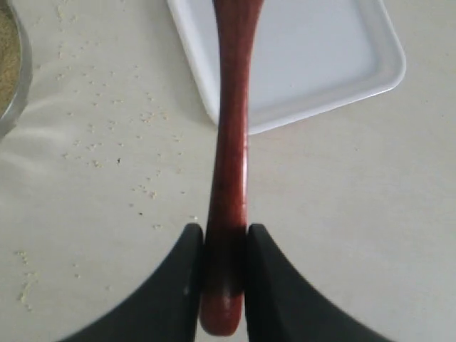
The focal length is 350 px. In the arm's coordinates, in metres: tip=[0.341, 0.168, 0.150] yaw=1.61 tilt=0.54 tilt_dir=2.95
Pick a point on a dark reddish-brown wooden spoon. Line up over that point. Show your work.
Dark reddish-brown wooden spoon: pixel (226, 295)
Where the gripper would land: (225, 249)
Gap right in the picture ≈ -0.002 m
Gap up in the picture ≈ -0.010 m
Picture right, in the arm's axes = (cos(yaw), sin(yaw)) = (cos(1.61), sin(1.61)) = (-0.039, 0.999)
Picture up, in the arm's axes = (-sin(yaw), cos(yaw)) = (-0.999, -0.039)
Move = gap right × picture right + gap up × picture up = -0.002 × (-0.039, 0.999) + (-0.010) × (-0.999, -0.039) = (0.010, -0.002) m
New position = tip + move = (0.341, 0.168) + (0.010, -0.002) = (0.351, 0.166) m
Distance to move = √(0.010² + (-0.002)²) = 0.010 m
Lined up already (within 0.02 m)? 0.010 < 0.02, so yes
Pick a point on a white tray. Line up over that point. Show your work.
White tray: pixel (326, 55)
Where the gripper would land: (225, 249)
Gap right in the picture ≈ 0.117 m
Gap up in the picture ≈ 0.158 m
Picture right, in the arm's axes = (cos(yaw), sin(yaw)) = (cos(1.61), sin(1.61)) = (-0.039, 0.999)
Picture up, in the arm's axes = (-sin(yaw), cos(yaw)) = (-0.999, -0.039)
Move = gap right × picture right + gap up × picture up = 0.117 × (-0.039, 0.999) + 0.158 × (-0.999, -0.039) = (-0.162, 0.111) m
New position = tip + move = (0.341, 0.168) + (-0.162, 0.111) = (0.179, 0.279) m
Distance to move = √((-0.162)² + 0.111²) = 0.196 m
Lined up already (within 0.02 m)? 0.196 ≥ 0.02, so no
